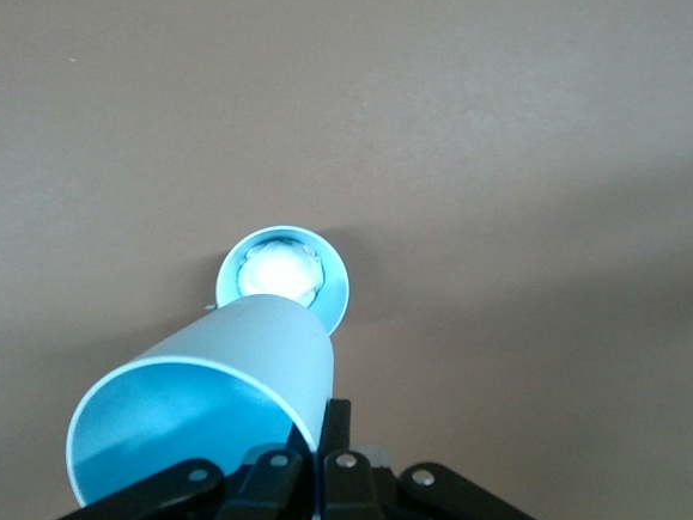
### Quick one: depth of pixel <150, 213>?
Roughly 33 cm from the viewpoint.

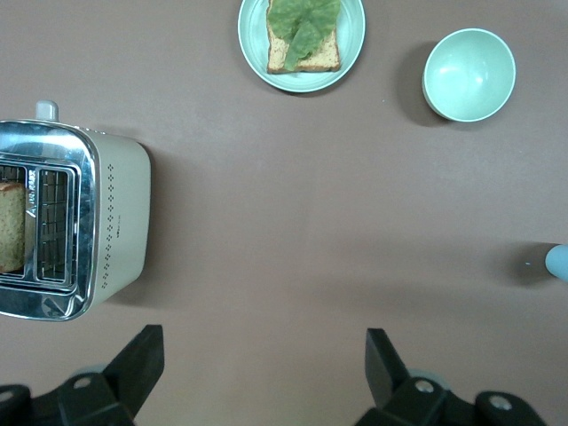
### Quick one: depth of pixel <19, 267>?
Roughly 43 cm from the viewpoint.

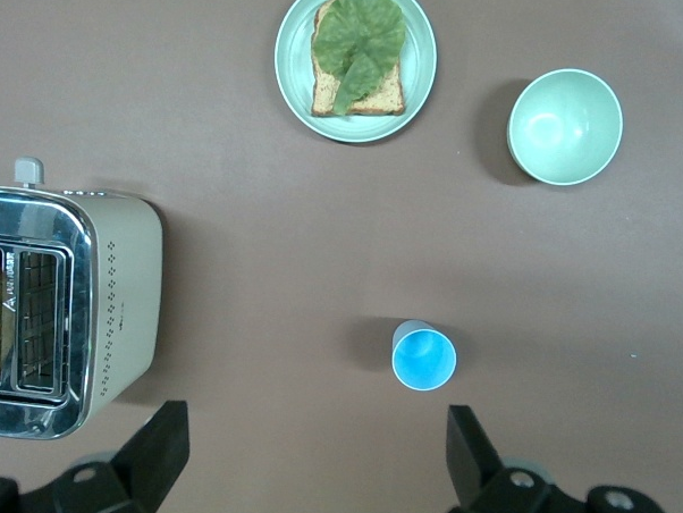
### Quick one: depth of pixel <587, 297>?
Roughly 60 cm from the viewpoint.

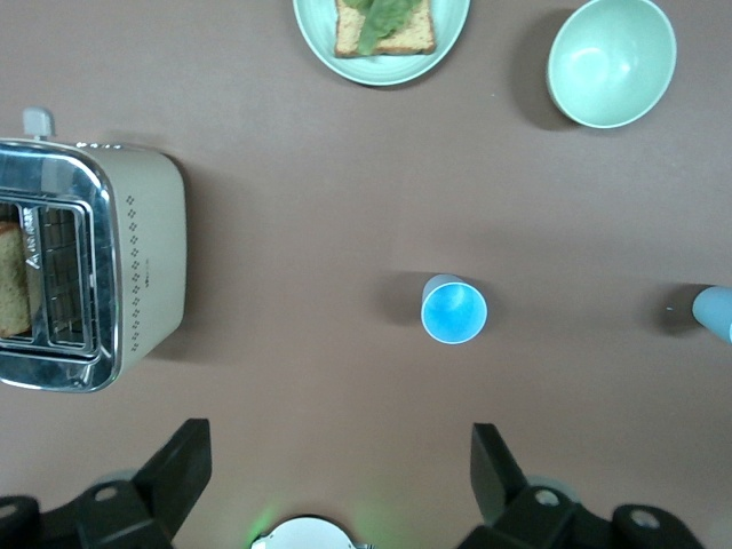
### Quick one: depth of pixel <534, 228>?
Roughly 58 cm from the viewpoint.

